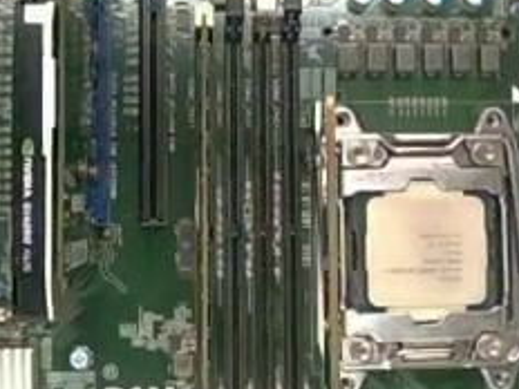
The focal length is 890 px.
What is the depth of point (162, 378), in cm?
31.0
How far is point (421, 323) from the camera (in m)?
0.312
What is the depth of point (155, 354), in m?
0.310
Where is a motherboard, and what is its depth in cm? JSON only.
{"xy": [376, 260], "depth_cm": 31.1}
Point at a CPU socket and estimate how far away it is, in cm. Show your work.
Location: (435, 282)
Edge pixels: (431, 135), (438, 367)
Size in pixels = sqrt((438 - 431)**2 + (367 - 135)**2) = 232 px
Actual size ~ 8.2 cm
Depth = focal length * actual size / size in pixels = 890 * 8.2 / 232 = 31.5 cm
